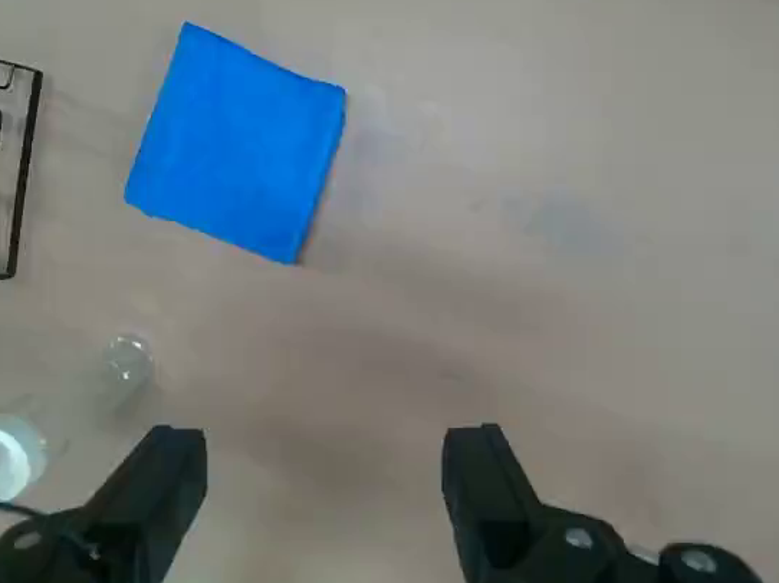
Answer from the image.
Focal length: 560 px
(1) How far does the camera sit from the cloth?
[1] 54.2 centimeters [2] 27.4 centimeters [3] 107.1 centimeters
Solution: 1
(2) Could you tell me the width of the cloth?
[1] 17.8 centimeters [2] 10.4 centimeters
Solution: 1
